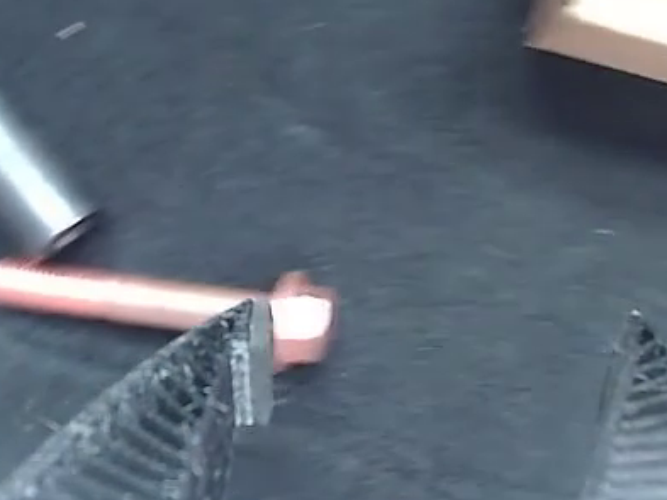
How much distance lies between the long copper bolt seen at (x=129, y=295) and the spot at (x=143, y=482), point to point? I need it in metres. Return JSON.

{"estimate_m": 0.081}

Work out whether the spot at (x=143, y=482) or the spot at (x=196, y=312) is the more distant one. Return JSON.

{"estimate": "spot at (x=196, y=312)"}

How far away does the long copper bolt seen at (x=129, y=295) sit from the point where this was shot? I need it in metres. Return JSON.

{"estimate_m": 0.168}

